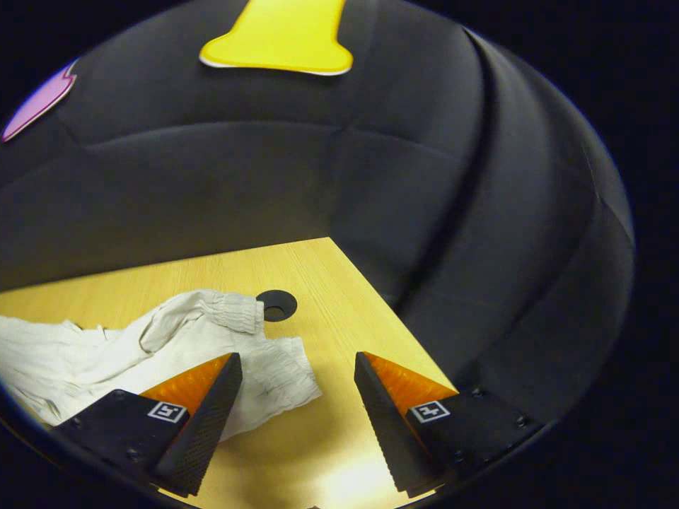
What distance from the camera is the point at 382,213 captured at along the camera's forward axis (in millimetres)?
386

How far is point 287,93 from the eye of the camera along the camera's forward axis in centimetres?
18.7

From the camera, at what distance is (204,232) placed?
0.280 metres

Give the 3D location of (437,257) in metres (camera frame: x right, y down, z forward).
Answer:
(0.195, 0.006, 0.422)

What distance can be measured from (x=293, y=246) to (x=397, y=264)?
0.708ft

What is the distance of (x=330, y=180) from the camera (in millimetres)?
313

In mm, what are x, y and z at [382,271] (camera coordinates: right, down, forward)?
(91, 38, 466)

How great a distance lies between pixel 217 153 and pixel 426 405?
0.298 metres

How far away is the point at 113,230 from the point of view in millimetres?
188

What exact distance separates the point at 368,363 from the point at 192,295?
0.164m

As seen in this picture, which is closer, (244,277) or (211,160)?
(211,160)

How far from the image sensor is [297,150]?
0.252 metres

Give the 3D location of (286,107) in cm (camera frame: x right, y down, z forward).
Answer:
(-5.0, -18.8, 20.0)

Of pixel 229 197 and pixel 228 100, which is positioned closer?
pixel 228 100

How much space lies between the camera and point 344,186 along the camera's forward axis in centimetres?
33.1

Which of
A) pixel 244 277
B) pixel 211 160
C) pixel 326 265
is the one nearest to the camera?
pixel 211 160

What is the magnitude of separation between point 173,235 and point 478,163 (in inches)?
20.18

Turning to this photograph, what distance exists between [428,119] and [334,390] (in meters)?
0.427

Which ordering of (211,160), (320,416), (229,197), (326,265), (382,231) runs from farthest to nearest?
(382,231) > (326,265) > (229,197) > (211,160) > (320,416)

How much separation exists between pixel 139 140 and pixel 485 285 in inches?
23.29

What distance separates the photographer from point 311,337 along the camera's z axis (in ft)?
0.776

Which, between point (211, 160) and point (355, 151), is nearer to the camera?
point (211, 160)

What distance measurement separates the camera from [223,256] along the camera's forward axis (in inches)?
12.82
